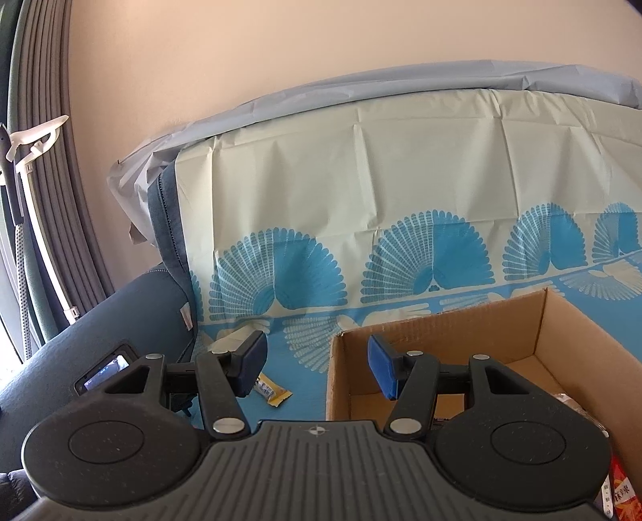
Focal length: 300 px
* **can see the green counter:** N
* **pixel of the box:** (441, 333)
